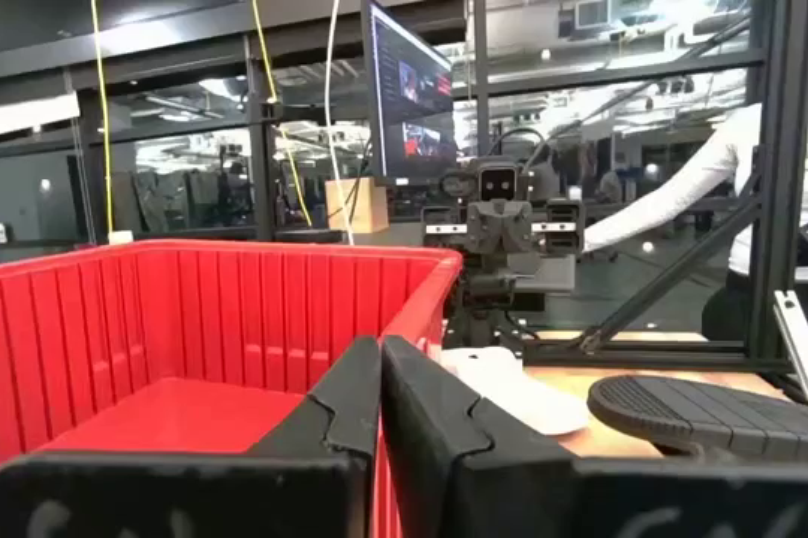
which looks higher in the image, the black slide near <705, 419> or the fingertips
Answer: the fingertips
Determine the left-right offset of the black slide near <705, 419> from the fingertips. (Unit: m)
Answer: right 0.292 m
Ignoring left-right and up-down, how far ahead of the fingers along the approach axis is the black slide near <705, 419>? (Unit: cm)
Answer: 23.3 cm
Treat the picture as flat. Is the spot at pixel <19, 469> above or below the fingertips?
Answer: below
